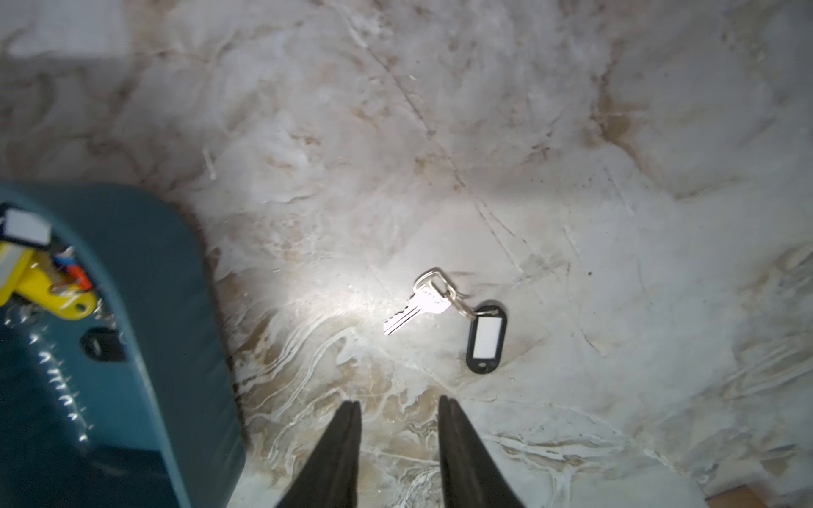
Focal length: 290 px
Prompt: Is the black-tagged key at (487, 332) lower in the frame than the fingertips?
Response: no

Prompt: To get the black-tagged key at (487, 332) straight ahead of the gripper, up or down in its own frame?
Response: down

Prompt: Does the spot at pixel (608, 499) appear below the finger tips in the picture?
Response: yes

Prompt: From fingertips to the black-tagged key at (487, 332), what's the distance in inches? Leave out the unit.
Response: 3.9

